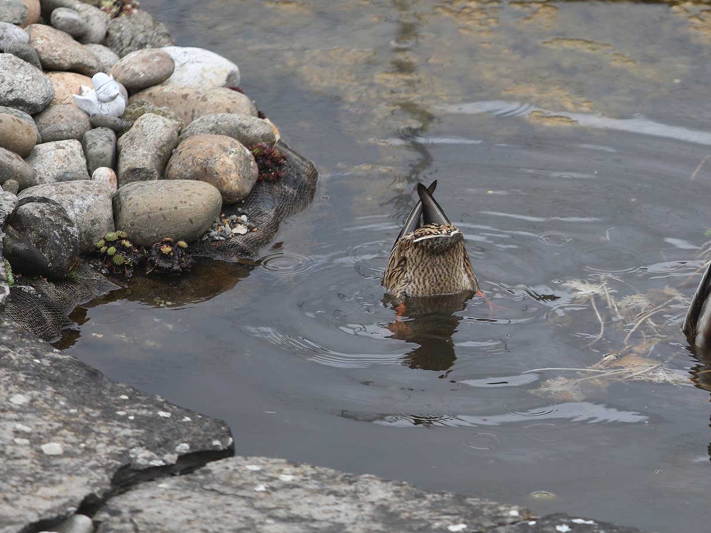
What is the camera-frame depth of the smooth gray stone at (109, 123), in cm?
1378.1
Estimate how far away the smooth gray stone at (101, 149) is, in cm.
1324.2
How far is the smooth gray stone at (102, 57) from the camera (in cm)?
1535.9
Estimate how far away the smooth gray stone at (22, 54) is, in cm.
1382.0
